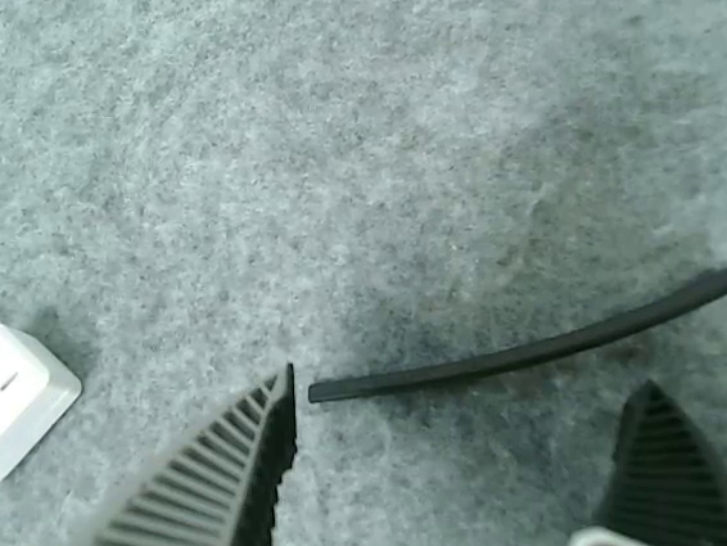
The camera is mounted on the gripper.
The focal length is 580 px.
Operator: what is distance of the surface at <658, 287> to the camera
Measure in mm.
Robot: roughly 141mm
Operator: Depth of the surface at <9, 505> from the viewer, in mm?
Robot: roughly 184mm
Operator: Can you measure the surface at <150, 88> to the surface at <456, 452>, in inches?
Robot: roughly 6.2in
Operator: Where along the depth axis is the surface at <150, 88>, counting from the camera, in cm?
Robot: roughly 20.3cm
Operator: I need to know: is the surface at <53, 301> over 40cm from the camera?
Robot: no
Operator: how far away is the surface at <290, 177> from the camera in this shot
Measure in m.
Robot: roughly 0.179m
